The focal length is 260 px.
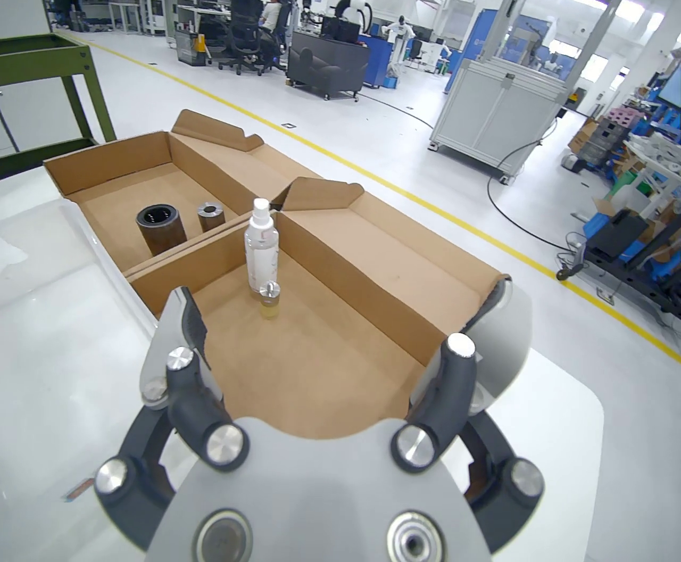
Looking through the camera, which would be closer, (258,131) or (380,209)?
(380,209)

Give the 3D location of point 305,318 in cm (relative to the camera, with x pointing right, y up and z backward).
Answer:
(-3.8, -6.6, -34.8)

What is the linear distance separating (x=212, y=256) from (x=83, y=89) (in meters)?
3.224

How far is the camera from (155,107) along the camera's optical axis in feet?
7.074

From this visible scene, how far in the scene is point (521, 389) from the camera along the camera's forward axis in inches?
13.03

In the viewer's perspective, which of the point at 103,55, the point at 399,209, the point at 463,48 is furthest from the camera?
the point at 463,48

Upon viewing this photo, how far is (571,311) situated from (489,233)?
0.683 metres

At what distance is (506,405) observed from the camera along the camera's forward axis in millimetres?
314

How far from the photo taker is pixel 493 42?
206.6cm

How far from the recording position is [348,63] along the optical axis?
316.2cm

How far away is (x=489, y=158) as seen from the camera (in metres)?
2.457

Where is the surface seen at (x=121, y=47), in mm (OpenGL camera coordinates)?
(-3301, 3476, -3602)

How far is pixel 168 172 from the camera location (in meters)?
0.514

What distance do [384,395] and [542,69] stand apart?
355.0 cm

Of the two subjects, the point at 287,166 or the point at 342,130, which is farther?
the point at 342,130

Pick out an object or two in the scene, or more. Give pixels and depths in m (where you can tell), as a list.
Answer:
- clear spray bottle (260,251)
- shorter grey sleeve (212,217): 0.379 m
- dark steel sleeve (162,229): 0.324 m
- small metal-capped vial (271,304): 0.329 m

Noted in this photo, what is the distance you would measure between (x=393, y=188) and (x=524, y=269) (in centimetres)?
104.2

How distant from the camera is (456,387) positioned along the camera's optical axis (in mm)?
72
